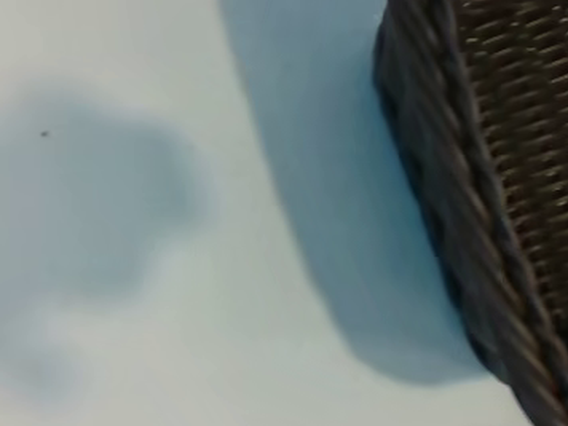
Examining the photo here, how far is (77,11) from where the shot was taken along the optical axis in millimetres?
336

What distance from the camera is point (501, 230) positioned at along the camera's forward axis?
23.2 cm

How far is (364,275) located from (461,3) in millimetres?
120

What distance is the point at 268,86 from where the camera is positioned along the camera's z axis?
346 millimetres

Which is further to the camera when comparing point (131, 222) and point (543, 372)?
point (131, 222)

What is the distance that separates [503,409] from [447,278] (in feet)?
0.201

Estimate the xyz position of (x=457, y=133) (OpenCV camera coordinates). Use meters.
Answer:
(0.050, -0.023, 0.237)

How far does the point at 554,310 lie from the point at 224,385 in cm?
13.5

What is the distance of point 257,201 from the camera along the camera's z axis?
1.112 ft

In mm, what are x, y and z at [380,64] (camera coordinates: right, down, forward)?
(40, -61, 338)

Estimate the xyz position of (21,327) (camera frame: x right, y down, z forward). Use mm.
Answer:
(-96, 42, 314)

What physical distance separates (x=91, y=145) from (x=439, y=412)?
0.177 metres

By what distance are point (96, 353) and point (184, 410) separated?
0.130 feet

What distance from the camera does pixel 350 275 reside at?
1.120 ft

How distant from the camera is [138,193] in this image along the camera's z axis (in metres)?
0.331

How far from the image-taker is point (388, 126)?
1.155ft

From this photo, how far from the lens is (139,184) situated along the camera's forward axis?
33.2 centimetres

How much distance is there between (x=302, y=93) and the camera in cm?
34.8

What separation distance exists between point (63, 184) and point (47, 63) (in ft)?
0.157

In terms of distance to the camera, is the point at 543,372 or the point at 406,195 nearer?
the point at 543,372
